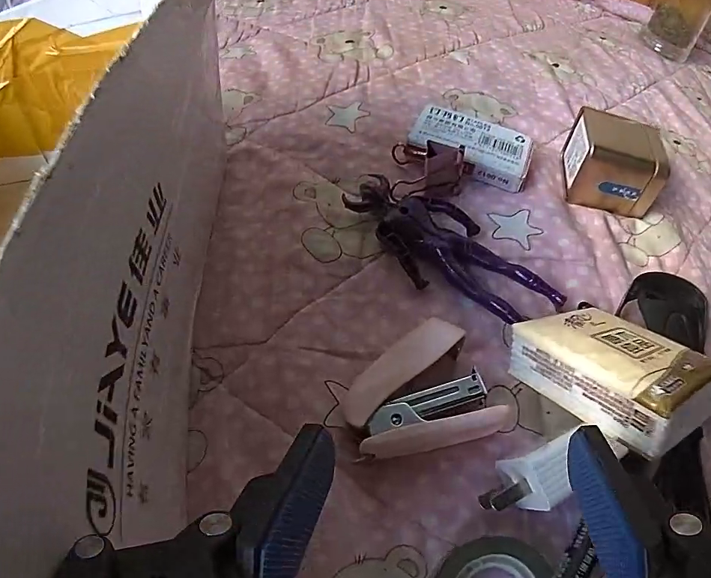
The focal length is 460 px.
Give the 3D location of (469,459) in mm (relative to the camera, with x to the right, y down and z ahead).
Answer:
(43, 67, 169)

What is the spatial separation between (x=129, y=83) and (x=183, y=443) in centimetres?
12.7

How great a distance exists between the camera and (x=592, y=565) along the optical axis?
12.4cm

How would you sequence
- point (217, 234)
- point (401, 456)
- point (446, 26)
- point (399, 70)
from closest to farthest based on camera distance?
point (401, 456)
point (217, 234)
point (399, 70)
point (446, 26)

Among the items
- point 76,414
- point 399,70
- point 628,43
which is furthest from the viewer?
point 628,43

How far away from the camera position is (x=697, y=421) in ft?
0.42

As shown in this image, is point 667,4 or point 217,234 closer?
point 217,234

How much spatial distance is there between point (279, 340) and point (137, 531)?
102mm

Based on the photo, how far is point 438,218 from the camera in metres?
0.23

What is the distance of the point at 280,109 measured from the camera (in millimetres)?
282

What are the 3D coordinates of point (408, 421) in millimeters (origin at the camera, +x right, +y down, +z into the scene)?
(18, 48, 162)

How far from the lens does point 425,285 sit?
8.23 inches

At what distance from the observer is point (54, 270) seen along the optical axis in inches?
3.25

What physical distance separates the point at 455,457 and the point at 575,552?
0.197 feet

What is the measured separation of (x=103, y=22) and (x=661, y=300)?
11.67 inches

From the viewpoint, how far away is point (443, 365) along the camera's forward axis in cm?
17.4

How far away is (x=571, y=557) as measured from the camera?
12.9 cm

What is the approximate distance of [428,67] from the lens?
12.48 inches

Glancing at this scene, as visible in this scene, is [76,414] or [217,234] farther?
[217,234]

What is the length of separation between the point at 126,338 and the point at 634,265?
0.25m

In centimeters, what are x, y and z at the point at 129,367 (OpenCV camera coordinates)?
(-6.6, 2.1, 12.1)

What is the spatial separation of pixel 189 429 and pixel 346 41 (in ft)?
1.01

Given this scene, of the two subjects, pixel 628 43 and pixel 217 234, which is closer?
pixel 217 234
